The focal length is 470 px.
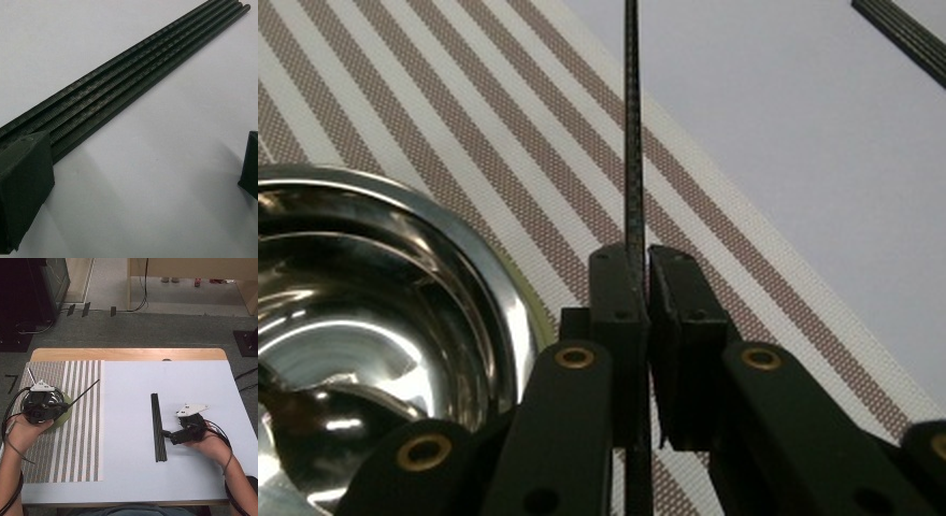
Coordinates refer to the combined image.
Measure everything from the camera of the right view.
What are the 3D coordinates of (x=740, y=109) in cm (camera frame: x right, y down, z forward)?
(7.1, -7.7, 24.1)

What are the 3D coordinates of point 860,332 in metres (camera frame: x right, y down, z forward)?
(0.109, 0.031, 0.197)

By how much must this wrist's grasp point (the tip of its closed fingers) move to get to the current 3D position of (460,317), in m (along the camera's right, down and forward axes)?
(-0.052, 0.011, 0.030)

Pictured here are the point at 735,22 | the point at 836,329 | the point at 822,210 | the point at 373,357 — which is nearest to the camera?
the point at 373,357

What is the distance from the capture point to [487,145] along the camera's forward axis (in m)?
0.209

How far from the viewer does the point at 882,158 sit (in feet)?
0.794

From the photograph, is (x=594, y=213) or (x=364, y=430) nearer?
(x=364, y=430)

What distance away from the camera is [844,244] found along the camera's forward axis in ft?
0.707

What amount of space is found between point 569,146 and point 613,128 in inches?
0.99

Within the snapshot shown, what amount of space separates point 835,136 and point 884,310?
9.5 centimetres

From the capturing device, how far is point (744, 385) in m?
0.065

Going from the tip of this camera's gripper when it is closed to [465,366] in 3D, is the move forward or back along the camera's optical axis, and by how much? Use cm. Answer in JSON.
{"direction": "forward", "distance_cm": 3.7}

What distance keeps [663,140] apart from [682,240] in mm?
53

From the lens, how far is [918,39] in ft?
0.927

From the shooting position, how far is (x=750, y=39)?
0.867 ft

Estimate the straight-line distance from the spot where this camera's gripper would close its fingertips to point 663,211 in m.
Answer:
0.100

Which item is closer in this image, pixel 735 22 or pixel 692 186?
pixel 692 186

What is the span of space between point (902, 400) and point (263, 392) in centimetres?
22.7

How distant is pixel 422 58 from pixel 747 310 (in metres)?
0.191

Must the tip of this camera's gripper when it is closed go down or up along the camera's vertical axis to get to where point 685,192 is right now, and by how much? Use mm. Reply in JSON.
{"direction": "up", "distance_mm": 37}

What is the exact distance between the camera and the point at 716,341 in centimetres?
7.6

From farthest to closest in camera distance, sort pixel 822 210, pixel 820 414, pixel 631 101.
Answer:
pixel 822 210 > pixel 631 101 > pixel 820 414

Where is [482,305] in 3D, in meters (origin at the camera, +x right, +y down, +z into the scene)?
(-0.034, 0.014, 0.132)

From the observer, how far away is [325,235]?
14.5 cm

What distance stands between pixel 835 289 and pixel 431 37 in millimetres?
226

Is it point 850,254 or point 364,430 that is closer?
point 364,430

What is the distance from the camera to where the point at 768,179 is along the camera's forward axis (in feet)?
0.737
